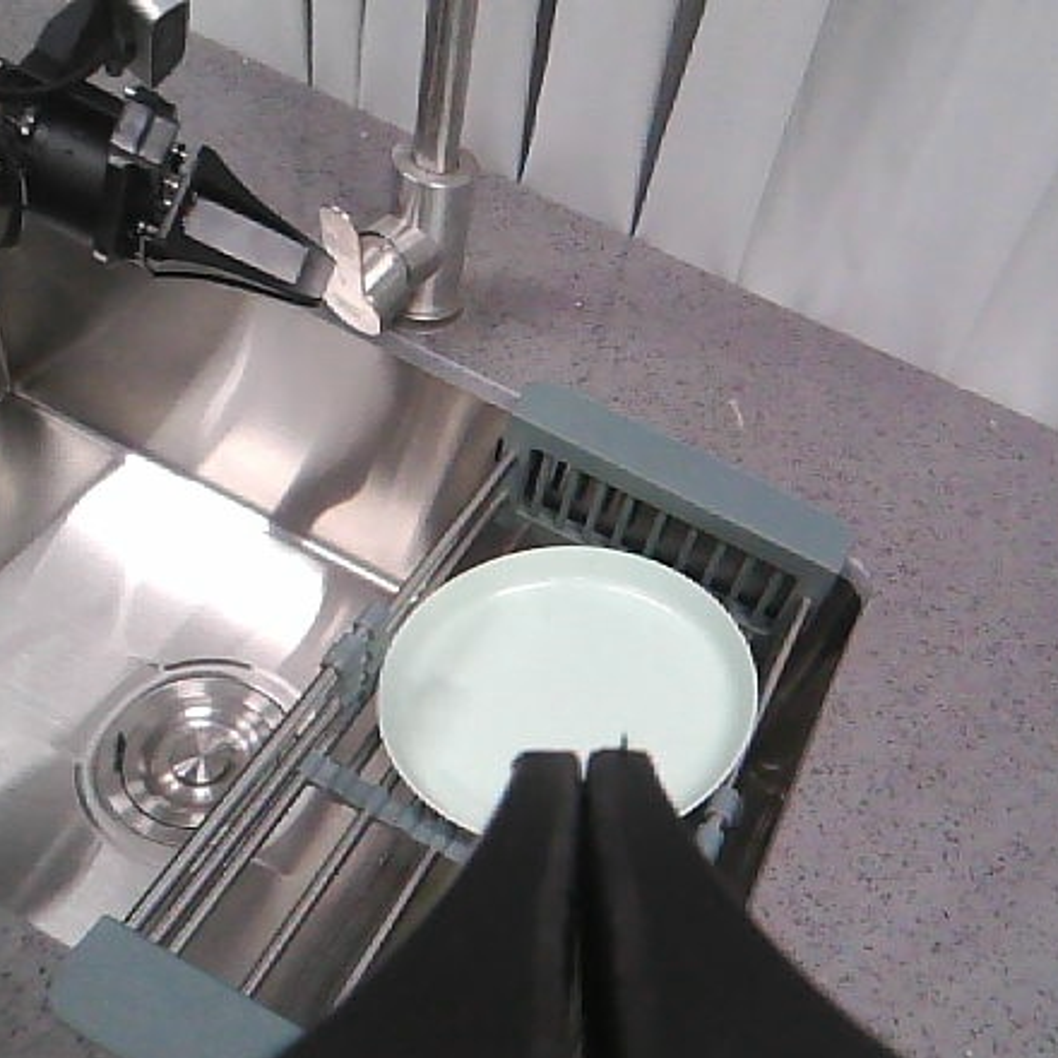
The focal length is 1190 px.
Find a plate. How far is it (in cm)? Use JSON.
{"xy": [559, 648], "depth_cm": 60.7}
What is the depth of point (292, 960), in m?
0.521
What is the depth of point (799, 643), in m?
0.609
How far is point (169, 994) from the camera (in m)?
0.408
